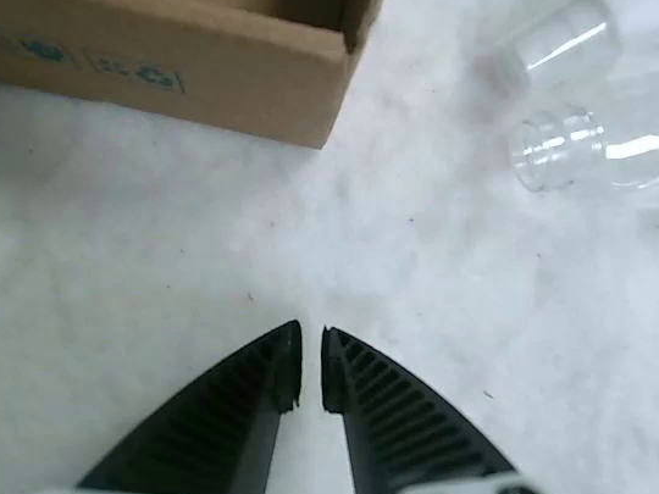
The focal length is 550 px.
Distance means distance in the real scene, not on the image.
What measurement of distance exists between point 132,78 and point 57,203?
1.79 inches

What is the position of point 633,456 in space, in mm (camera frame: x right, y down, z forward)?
(90, 62, 159)

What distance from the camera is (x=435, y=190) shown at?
16.4 centimetres

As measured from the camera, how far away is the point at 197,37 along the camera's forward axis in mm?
105

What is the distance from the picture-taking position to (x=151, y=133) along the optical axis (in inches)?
6.29

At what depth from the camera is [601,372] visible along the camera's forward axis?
0.531 ft

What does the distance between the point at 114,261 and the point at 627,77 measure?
156mm

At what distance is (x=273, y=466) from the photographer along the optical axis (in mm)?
150

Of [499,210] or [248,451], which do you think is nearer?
[248,451]

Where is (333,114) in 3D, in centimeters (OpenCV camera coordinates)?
(0.1, -3.2, 13.1)

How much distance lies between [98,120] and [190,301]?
0.06 m

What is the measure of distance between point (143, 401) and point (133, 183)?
0.06 metres

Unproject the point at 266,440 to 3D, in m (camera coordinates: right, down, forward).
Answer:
(-0.012, 0.038, 0.108)

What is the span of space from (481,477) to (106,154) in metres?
0.13

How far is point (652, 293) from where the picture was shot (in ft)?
0.54

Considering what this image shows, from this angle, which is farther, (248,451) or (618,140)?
(618,140)

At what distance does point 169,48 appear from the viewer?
0.11m

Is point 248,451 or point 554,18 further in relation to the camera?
point 554,18

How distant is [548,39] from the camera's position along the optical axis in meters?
0.15

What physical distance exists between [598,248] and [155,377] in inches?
5.31

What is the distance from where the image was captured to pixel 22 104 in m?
0.16
